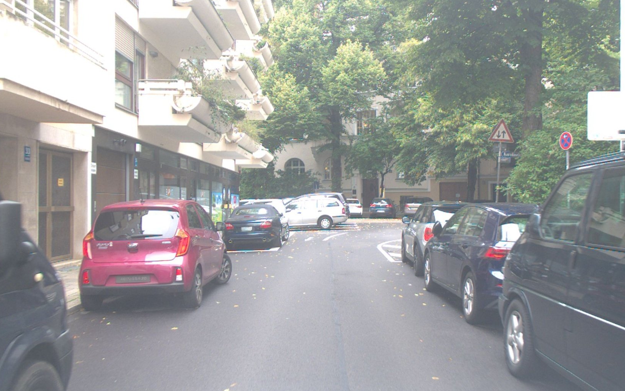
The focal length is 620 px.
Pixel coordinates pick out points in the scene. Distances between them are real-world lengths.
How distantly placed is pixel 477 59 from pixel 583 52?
3524mm

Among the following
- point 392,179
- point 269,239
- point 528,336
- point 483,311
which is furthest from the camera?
point 392,179

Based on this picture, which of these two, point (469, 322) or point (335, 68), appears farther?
point (335, 68)

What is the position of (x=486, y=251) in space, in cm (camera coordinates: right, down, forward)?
(208, 63, 728)

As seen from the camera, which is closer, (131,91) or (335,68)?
(131,91)

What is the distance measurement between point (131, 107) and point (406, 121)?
95.8 ft

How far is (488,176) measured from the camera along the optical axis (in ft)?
164

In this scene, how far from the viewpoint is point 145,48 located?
1788 centimetres

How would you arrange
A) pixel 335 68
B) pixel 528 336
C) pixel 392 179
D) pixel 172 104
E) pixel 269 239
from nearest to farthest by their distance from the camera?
pixel 528 336
pixel 172 104
pixel 269 239
pixel 335 68
pixel 392 179

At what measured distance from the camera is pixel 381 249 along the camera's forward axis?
17.4 meters

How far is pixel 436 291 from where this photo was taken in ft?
32.8

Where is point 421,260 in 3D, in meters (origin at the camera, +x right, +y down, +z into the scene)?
(2.12, 1.21, 11.85)

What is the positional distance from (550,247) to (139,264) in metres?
5.49

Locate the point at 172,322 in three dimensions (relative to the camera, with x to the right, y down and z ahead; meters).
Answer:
(-1.78, 1.54, 7.92)

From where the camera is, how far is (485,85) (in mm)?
19514

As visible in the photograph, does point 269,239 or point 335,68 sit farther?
point 335,68

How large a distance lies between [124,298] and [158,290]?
1.45ft

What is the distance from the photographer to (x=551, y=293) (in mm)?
4779

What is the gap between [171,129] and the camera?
57.7ft

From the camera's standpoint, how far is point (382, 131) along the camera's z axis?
149 feet

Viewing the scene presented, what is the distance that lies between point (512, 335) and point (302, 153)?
54.1 m

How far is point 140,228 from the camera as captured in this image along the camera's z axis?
831cm

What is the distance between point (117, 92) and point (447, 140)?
26380 mm
